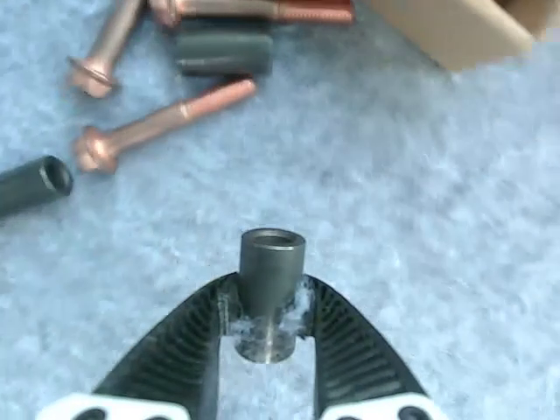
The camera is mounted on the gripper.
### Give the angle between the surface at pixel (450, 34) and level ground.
89°

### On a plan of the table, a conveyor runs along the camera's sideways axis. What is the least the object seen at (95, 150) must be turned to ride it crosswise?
71°

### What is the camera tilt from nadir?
12°

